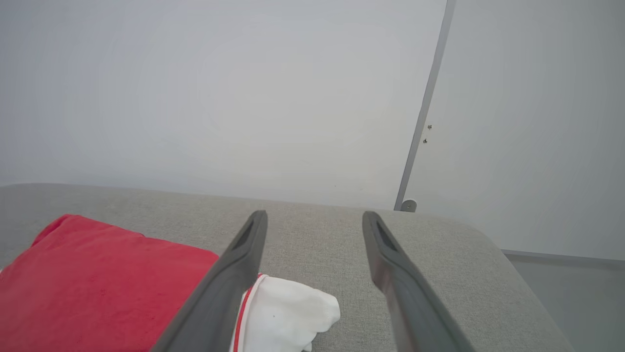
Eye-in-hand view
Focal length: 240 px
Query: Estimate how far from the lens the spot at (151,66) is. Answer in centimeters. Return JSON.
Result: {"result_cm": 52.1}
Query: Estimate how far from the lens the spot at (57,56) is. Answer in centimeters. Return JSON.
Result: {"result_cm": 51.6}
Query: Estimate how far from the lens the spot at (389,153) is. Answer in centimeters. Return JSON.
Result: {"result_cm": 58.9}
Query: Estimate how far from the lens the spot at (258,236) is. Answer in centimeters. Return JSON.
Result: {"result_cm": 9.4}
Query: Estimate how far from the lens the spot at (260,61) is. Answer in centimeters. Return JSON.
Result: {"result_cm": 50.7}
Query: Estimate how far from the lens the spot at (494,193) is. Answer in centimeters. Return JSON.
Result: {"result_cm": 68.4}
